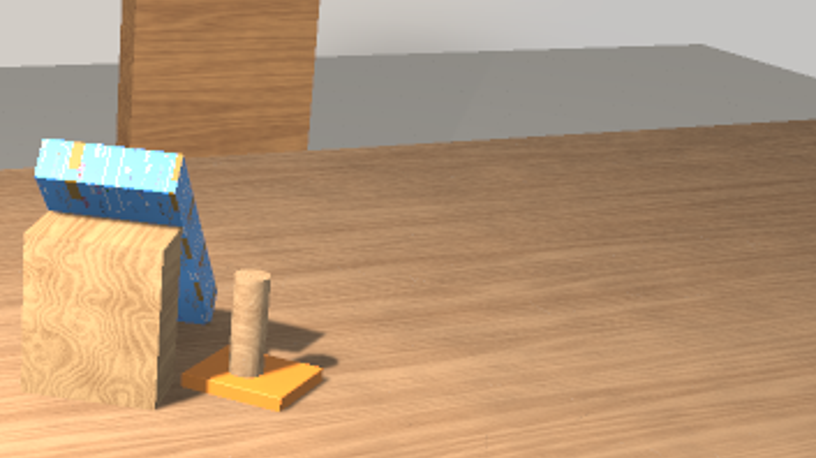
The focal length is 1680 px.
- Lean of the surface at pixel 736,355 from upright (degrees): 90 degrees
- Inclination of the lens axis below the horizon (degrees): 16 degrees
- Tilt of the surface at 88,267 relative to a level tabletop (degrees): 90 degrees
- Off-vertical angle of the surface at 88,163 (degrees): 44 degrees
